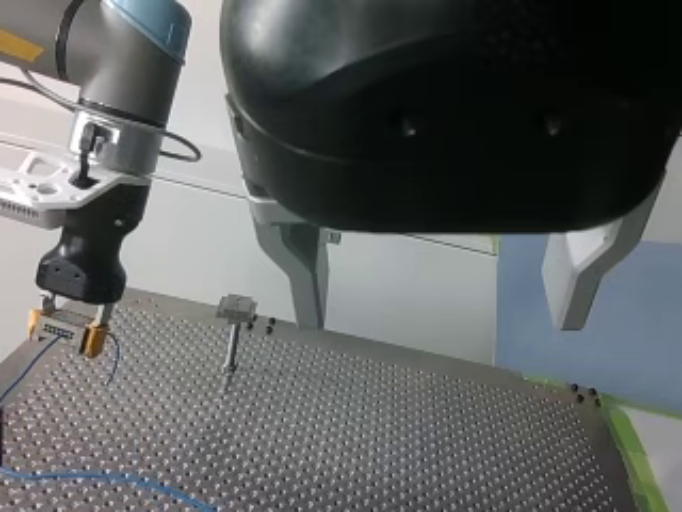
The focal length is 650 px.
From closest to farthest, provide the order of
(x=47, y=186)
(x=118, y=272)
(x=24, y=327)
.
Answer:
(x=47, y=186), (x=118, y=272), (x=24, y=327)

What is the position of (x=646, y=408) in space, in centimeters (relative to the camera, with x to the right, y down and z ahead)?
(50.1, 25.0, 102.8)

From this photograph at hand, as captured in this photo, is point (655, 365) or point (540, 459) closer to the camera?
point (540, 459)

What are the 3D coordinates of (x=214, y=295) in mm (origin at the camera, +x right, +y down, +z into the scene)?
(-294, 92, 1530)

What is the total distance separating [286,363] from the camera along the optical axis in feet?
3.04

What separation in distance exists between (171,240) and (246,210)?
0.632 ft

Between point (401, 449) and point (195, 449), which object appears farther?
point (401, 449)

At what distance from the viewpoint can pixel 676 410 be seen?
1.14 m

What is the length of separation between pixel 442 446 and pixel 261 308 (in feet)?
2.58

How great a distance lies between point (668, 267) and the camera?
137.5 centimetres

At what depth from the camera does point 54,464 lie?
67.8cm

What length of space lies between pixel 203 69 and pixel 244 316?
2.421ft

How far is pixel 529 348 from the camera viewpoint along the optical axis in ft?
4.11

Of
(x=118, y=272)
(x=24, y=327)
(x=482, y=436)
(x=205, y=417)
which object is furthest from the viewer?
(x=24, y=327)

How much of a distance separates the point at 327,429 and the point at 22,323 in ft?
3.73

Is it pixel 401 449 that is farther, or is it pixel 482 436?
pixel 482 436

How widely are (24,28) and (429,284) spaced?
105.7cm

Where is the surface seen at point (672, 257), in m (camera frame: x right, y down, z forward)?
(0.735, 0.002, 1.396)

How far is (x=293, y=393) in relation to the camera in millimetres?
865

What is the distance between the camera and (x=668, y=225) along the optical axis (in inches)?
58.16

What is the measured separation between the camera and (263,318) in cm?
102.9

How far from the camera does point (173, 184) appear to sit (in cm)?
143.2

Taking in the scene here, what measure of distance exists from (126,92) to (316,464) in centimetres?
44.9
